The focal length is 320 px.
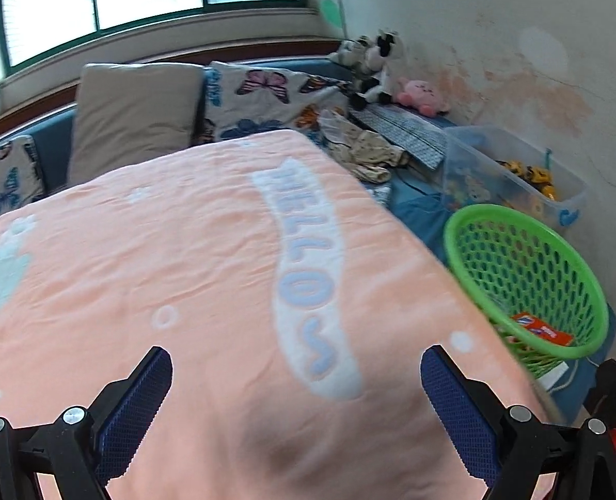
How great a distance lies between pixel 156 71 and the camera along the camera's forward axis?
0.95 meters

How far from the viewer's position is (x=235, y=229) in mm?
382

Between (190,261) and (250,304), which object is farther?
(190,261)

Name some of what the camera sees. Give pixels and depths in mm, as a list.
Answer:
- blanket [151, 281]: 313 mm
- red wrapper [543, 325]: 350 mm

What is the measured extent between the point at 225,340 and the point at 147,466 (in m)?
0.13

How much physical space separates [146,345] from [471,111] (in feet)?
4.12

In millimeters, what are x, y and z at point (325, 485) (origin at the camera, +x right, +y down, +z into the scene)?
(14, 161, 174)

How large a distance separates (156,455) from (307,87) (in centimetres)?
129.5

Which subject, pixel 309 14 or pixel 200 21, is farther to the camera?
pixel 309 14

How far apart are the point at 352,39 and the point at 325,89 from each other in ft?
2.00

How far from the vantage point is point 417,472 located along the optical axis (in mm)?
178

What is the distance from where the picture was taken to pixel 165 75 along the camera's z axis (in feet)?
3.17

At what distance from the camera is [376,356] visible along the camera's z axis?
25.6 cm

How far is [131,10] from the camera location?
130.2cm

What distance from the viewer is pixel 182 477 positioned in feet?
0.56

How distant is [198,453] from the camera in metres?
0.19

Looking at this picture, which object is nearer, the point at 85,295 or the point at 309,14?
the point at 85,295

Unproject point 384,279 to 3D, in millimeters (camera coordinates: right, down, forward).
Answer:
(80, 31, 322)
